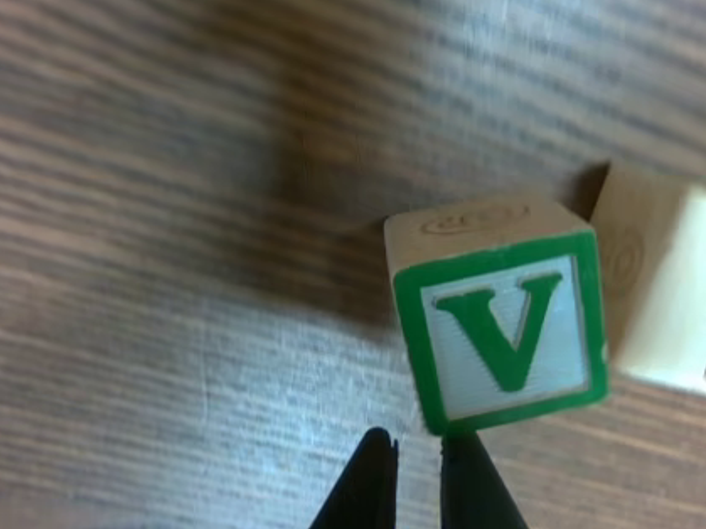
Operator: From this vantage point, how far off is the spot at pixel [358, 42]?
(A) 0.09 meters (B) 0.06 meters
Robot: (A)
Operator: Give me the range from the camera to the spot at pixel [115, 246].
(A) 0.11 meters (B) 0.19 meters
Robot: (A)
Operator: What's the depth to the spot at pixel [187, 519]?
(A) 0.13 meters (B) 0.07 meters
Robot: (A)
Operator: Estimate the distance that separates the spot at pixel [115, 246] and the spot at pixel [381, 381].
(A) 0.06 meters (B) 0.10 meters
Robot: (A)
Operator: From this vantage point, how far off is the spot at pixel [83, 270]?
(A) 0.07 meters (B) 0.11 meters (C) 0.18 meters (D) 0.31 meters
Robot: (B)
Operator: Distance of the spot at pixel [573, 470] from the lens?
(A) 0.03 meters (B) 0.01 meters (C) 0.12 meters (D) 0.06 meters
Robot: (C)
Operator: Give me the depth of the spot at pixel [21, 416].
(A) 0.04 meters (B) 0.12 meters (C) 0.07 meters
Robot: (B)
